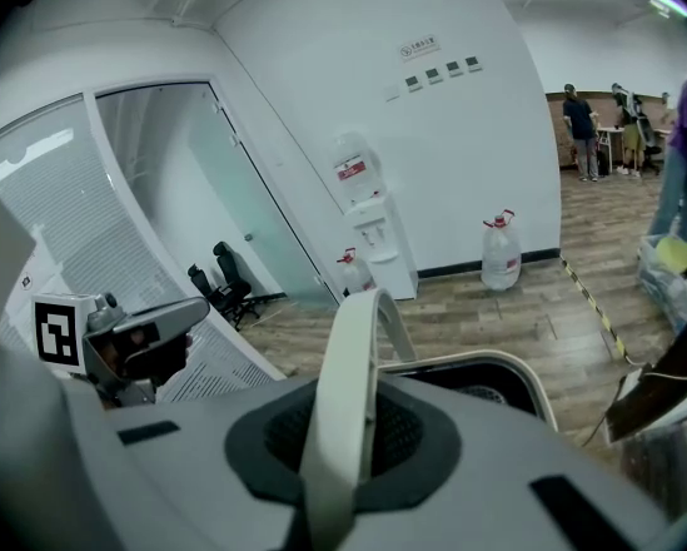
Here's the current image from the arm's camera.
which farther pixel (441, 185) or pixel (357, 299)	pixel (441, 185)
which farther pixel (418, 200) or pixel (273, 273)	pixel (273, 273)
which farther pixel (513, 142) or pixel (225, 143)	pixel (225, 143)
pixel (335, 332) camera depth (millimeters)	100
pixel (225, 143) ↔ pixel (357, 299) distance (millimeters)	1821
